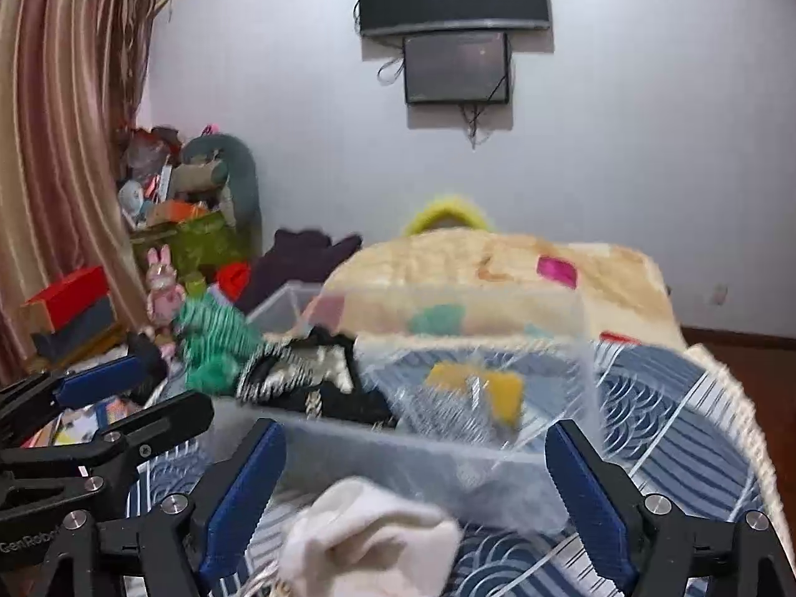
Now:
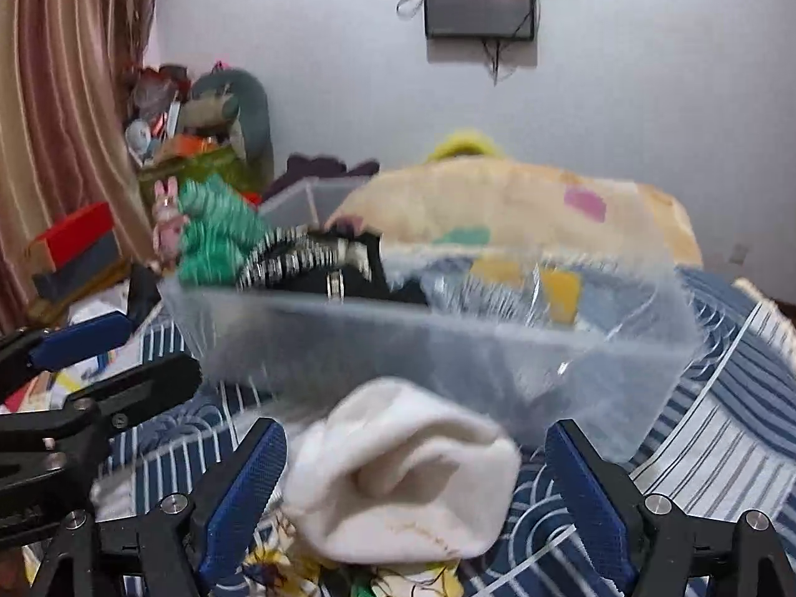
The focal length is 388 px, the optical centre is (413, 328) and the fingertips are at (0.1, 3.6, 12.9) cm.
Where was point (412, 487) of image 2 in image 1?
[373, 559]
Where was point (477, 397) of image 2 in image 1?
[425, 490]
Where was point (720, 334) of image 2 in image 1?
[656, 413]
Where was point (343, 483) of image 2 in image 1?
[323, 556]
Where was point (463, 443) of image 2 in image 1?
[411, 527]
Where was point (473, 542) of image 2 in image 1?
out of view
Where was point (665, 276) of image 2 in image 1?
[590, 377]
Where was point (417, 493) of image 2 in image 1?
[377, 563]
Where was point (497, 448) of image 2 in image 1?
[440, 529]
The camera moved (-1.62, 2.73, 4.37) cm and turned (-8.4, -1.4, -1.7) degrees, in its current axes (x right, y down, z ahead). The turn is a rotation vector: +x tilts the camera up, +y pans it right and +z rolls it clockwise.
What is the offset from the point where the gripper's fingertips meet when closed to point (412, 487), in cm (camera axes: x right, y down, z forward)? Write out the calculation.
Match in image 1: (373, 559)
Lens distortion: too large to triangulate
Estimated depth ≈ 11.7 cm
Right of the camera ≈ 0.0 cm
Down from the camera ≈ 5.1 cm
From the fingertips = (right, down, depth) - fingertips = (0.0, 5.1, 11.7) - (0.1, 3.6, 12.9) = (-0.1, 1.5, -1.2) cm
Between the fingers? maybe
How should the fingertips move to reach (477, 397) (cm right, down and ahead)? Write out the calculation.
Match in image 1: (425, 490)
Lens distortion: small
Without the rotation = (425, 490) rotated by (8.4, 1.4, 1.7) degrees = (430, 427)
Shift in x = 430 - 477 = -47 px
Pixels from centre = 430 - 413 = 17 px
Depth = (focal length · move right - pixels from centre · move ahead) / shift = (388 · (-1.62) - 17 · 4.37) / (-47) = (-628.56 - 74.29) / (-47) = -702.85 / (-47) = 15.0 cm
Right of the camera = (x - centre x) · depth / focal length = (477 - 413) · 15.0 / 388 = 2.5 cm
Down from the camera = (y - centre y) · depth / focal length = (397 - 328) · 15.0 / 388 = 2.7 cm
From the fingertips = (right, down, depth) - fingertips = (2.5, 2.7, 15.0) - (0.1, 3.6, 12.9) = (2.4, -0.9, 2.1) cm
Between the fingers? no
